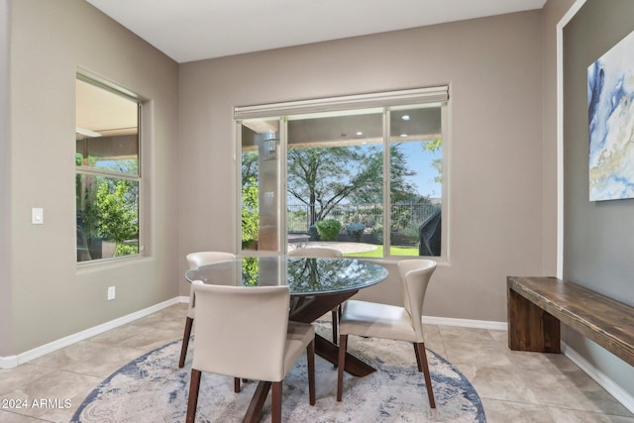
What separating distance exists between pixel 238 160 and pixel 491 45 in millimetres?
2862

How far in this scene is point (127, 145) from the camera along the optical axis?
333 cm

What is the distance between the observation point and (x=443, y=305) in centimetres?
305

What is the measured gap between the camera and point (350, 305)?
2.14m

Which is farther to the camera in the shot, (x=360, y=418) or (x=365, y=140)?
(x=365, y=140)

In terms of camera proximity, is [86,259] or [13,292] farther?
[86,259]

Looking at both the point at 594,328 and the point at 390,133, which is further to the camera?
the point at 390,133

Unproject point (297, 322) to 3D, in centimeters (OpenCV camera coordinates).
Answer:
(-11, 65, 184)

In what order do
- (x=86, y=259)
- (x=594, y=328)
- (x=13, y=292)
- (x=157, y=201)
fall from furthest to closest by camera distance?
1. (x=157, y=201)
2. (x=86, y=259)
3. (x=13, y=292)
4. (x=594, y=328)

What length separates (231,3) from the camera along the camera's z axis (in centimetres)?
273

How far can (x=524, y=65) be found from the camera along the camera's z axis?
2855 mm

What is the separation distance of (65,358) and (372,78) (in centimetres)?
358

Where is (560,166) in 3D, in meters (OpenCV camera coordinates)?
(1.98, -0.36, 2.54)

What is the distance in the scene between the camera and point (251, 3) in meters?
2.73

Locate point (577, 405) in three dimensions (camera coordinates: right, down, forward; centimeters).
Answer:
(146, 109, 176)

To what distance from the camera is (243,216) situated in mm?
3760

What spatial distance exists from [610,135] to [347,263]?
1.79m

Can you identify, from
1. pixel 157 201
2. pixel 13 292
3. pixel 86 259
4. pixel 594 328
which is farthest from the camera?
pixel 157 201

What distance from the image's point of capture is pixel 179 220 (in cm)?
383

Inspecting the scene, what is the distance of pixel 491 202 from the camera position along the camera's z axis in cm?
293

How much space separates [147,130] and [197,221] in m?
1.15

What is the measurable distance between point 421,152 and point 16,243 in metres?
3.48

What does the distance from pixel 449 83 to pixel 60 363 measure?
3966 mm
